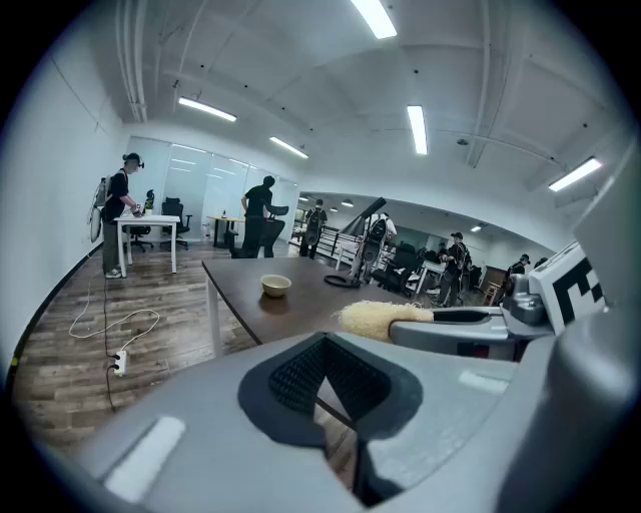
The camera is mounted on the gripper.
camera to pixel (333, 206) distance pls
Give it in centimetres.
It's 527 centimetres away.
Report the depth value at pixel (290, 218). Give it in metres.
I'd say 5.28 metres.
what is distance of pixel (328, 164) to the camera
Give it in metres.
Approximately 4.30 metres.
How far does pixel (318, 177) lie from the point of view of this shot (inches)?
I'd say 183 inches.
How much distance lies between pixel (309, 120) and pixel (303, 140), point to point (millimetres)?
roughly 922 millimetres
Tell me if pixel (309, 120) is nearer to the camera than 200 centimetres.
no
